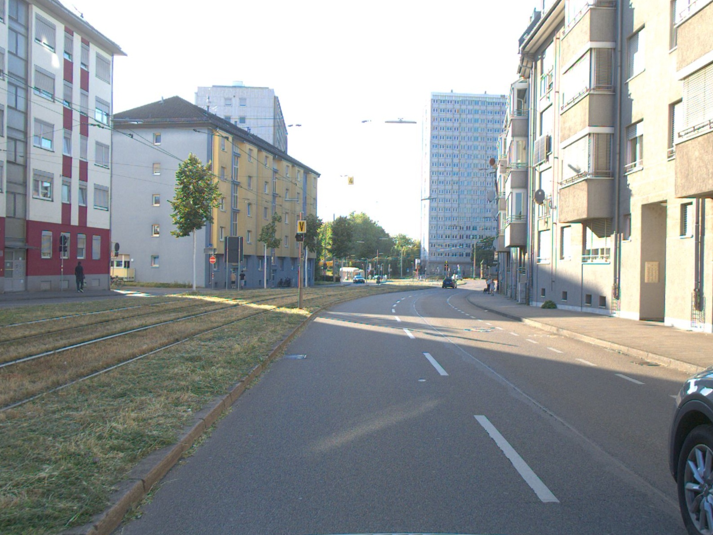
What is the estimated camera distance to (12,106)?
1605 inches

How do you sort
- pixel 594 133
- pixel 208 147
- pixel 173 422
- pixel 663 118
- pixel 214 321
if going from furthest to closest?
1. pixel 208 147
2. pixel 594 133
3. pixel 663 118
4. pixel 214 321
5. pixel 173 422

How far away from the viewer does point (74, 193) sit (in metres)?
45.7

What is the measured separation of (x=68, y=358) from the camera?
37.6 ft

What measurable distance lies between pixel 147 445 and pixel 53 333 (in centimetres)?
1135

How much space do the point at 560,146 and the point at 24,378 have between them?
22625 mm

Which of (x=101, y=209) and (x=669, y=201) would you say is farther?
(x=101, y=209)

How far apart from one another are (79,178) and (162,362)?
127ft

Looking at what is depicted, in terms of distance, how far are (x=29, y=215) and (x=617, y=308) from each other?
3188 cm

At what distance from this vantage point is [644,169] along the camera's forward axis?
21.7 m

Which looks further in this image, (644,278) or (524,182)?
(524,182)

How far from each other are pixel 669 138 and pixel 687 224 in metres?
2.54

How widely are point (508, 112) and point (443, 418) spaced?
36883 mm

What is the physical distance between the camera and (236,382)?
9.05 meters

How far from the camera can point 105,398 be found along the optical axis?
7734 millimetres

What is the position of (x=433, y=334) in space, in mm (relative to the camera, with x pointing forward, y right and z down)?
(17165, 1823, 1517)

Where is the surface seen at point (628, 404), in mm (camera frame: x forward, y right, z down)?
(8630, 3257, 1562)

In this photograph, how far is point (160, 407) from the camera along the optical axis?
23.7ft

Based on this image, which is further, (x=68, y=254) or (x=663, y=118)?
(x=68, y=254)

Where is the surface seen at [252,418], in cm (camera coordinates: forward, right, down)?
(752, -107, 148)

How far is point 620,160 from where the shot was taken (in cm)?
2372

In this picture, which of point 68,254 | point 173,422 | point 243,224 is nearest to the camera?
point 173,422

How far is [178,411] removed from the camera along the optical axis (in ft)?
23.8
